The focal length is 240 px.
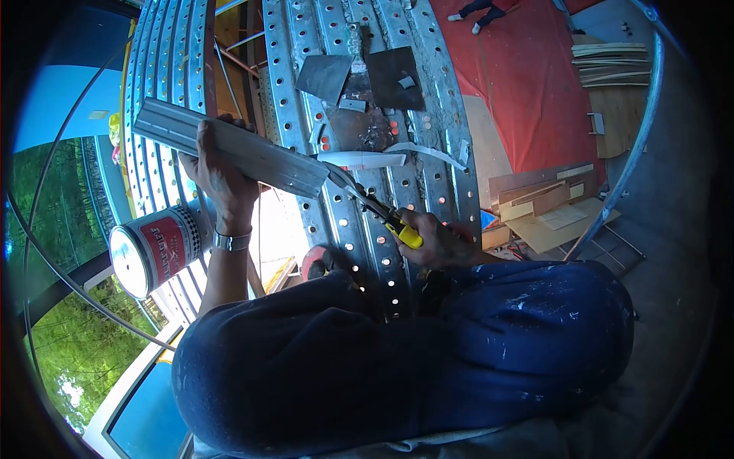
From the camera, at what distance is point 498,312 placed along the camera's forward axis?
0.583ft

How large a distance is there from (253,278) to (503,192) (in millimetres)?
3449

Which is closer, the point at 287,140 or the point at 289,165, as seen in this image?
the point at 289,165

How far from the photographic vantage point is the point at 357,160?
1.341 ft

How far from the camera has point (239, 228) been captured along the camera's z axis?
244 mm

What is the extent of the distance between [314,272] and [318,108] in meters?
0.333

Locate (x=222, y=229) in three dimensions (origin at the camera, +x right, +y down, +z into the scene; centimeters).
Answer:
(-16.4, 0.2, 22.8)

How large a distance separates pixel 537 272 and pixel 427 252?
0.158 meters

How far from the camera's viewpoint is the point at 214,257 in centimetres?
23.3

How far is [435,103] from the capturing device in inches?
16.34

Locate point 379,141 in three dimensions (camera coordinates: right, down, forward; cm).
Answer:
(2.1, -16.4, 42.8)

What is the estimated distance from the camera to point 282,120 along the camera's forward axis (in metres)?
0.421

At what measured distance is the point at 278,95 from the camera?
16.02 inches

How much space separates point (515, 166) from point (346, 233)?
11.274ft

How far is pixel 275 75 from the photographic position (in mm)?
396

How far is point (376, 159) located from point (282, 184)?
0.662 ft

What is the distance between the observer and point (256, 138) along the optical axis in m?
0.237

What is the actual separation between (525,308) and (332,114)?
43.4 centimetres

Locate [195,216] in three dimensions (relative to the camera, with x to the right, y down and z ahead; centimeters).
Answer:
(-42.5, -2.7, 46.2)
